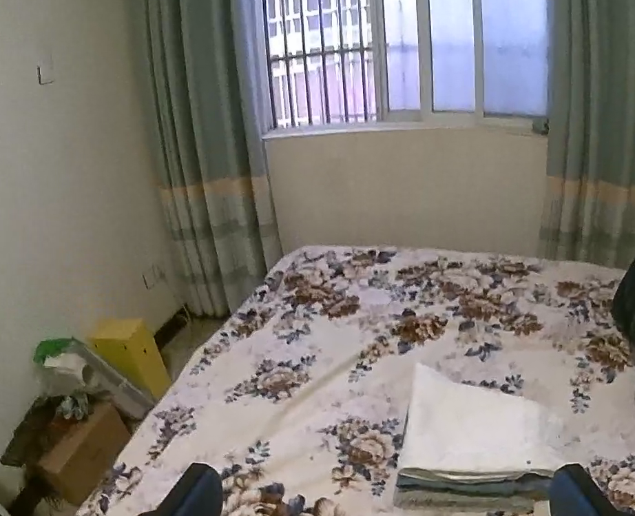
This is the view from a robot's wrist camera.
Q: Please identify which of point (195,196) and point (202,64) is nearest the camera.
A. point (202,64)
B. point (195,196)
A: A. point (202,64)
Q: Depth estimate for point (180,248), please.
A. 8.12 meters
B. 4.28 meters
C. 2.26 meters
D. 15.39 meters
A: C. 2.26 meters
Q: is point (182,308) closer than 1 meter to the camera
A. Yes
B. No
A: B. No
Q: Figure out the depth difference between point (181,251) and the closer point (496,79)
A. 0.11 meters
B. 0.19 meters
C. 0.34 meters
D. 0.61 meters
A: D. 0.61 meters
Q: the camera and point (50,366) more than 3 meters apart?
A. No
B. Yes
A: A. No
